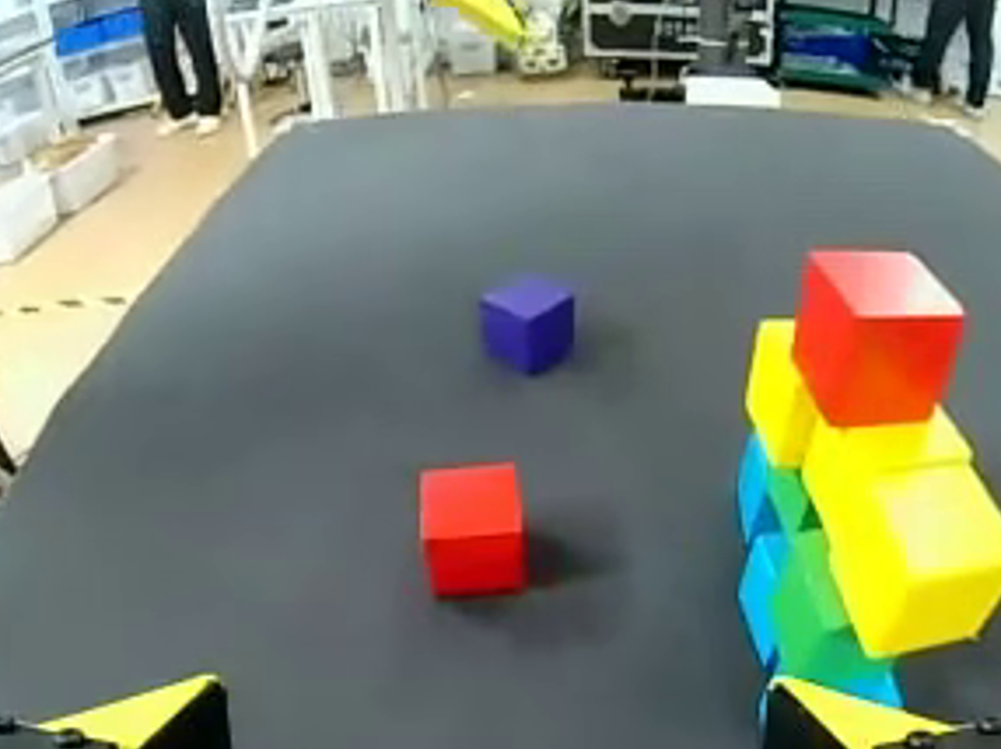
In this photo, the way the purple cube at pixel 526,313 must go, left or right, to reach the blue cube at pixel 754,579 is right.
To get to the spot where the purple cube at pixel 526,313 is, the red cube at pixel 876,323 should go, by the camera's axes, 7.2 cm left, 2.7 cm up and 16.8 cm forward.
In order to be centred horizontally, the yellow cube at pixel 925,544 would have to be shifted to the left.
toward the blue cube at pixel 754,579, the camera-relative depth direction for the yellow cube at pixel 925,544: farther
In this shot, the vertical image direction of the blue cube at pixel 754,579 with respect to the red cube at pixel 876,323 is down.
